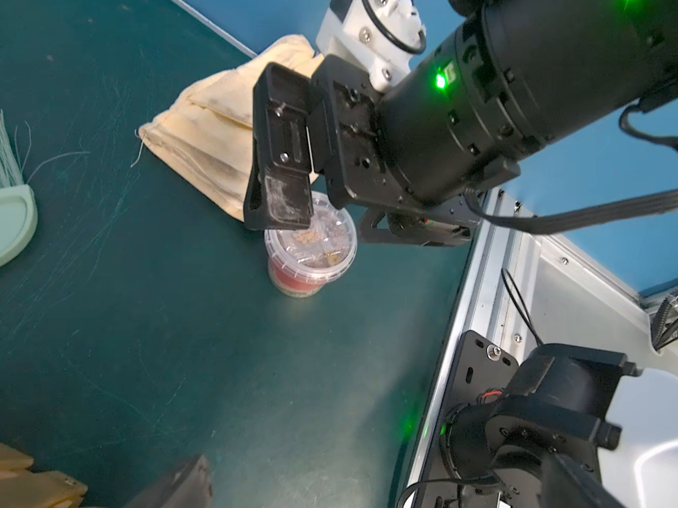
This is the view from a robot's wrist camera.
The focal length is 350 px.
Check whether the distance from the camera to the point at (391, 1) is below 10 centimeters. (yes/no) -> no
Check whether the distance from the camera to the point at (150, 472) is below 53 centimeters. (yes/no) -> yes
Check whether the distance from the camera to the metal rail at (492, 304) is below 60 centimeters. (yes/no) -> yes
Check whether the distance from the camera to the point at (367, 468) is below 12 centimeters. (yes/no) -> no
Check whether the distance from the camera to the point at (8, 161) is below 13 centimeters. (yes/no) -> no
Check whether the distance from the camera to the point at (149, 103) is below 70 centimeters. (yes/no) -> yes
